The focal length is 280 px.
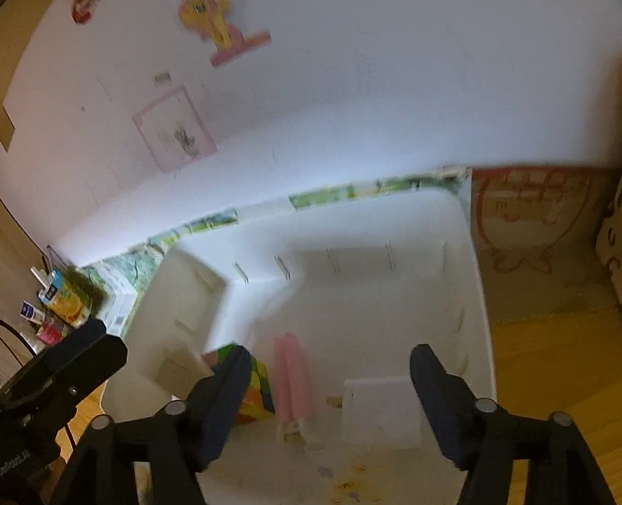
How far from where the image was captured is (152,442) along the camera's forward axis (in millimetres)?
60

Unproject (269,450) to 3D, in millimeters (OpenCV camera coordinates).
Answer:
(-38, 166, 196)

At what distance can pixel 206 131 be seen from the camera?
0.705ft

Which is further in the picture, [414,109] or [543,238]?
[543,238]

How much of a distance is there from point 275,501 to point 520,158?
34.3cm

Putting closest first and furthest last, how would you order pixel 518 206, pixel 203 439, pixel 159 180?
1. pixel 203 439
2. pixel 518 206
3. pixel 159 180

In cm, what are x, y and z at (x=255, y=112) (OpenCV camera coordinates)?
(-4.4, -10.8, 19.8)

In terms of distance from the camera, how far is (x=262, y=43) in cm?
15.6

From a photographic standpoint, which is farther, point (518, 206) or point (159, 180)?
point (159, 180)

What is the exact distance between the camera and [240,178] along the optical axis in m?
0.247

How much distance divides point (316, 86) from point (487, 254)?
22.0cm

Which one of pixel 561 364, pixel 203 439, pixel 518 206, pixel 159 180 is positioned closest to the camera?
pixel 203 439

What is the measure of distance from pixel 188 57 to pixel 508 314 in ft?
1.108

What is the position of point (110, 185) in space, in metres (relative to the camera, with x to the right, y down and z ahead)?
(-0.241, -0.085, 0.272)

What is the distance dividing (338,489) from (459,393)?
15.6 cm

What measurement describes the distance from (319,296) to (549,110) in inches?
10.97

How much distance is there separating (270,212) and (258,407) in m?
0.176

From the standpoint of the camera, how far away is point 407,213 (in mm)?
229

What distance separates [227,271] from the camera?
34.5 cm

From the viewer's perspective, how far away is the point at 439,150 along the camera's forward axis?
0.193 meters

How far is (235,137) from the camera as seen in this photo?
8.54 inches

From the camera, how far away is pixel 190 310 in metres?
0.325

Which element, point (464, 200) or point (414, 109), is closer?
point (414, 109)
